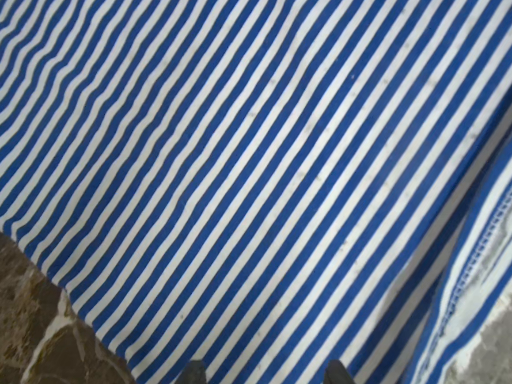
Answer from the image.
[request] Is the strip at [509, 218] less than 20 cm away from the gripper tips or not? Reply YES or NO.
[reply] YES
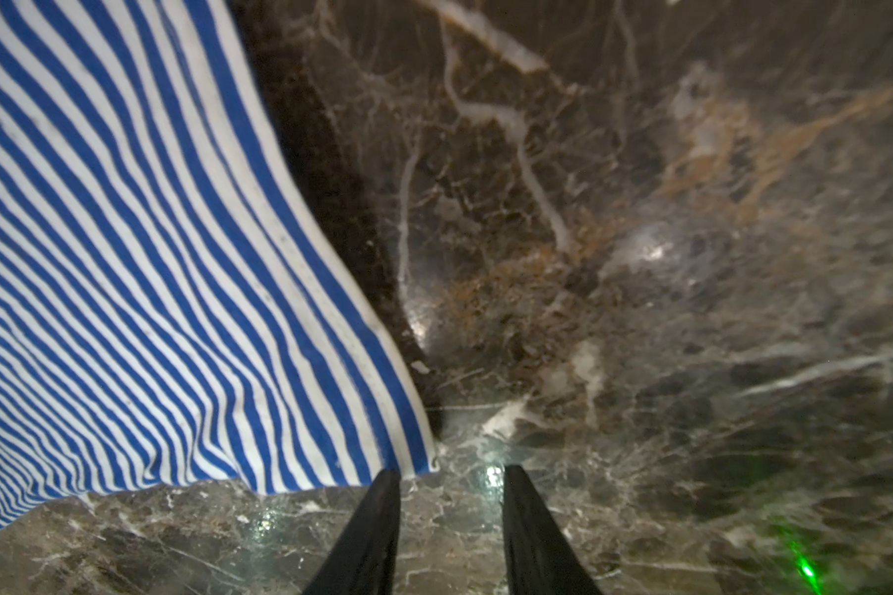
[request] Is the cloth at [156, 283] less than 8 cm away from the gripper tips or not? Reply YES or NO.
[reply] NO
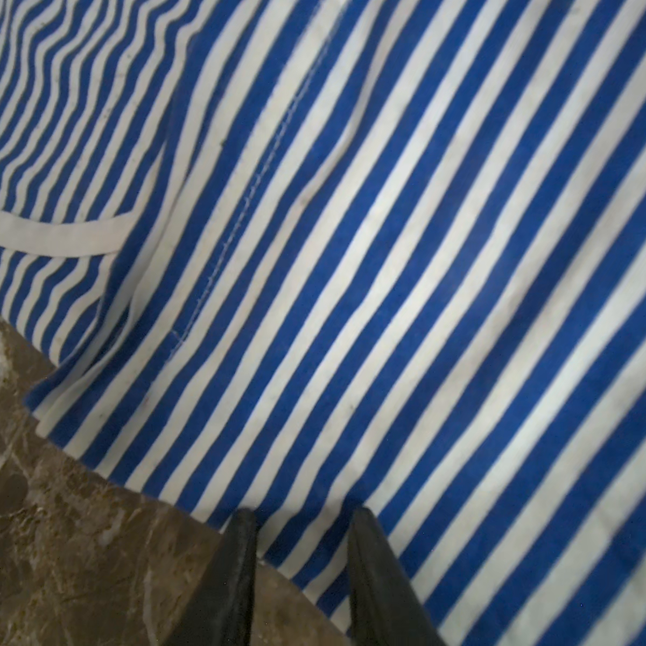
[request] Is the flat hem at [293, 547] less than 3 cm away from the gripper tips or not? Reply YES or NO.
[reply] YES
